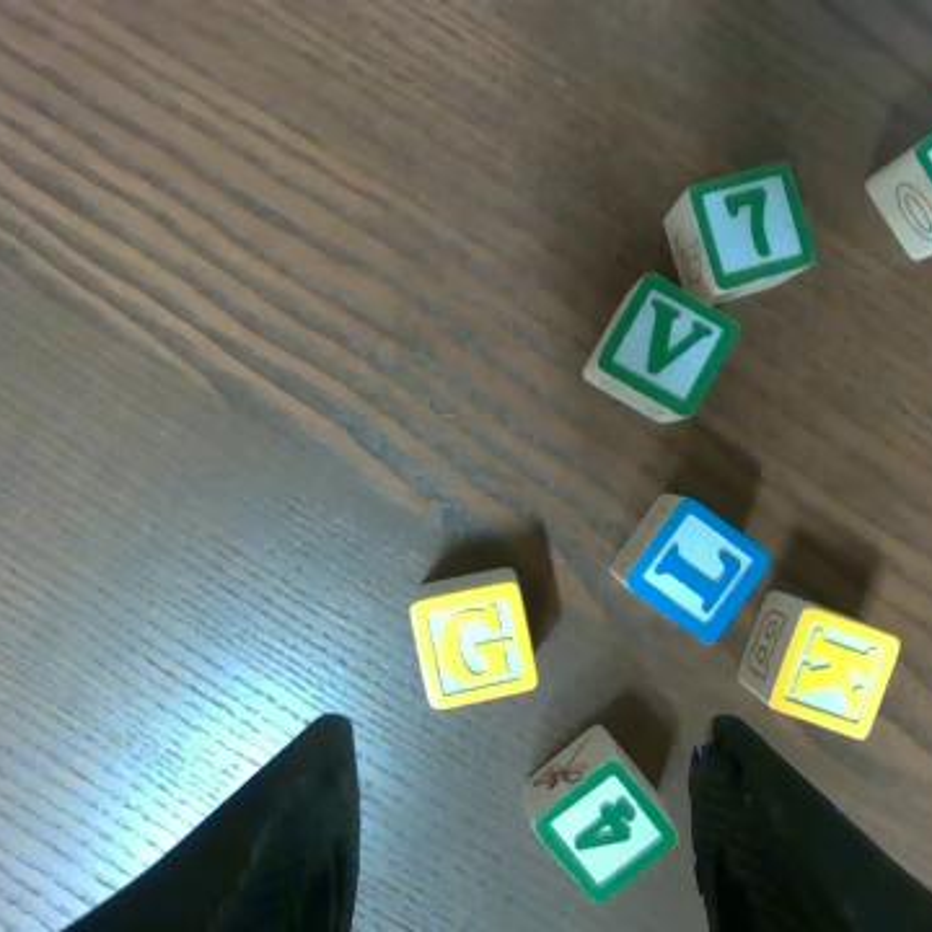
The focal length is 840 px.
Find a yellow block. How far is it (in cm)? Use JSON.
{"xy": [842, 656], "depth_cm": 23.1}
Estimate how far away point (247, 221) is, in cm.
25.2
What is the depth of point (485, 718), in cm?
25.6
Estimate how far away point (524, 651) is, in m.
0.226
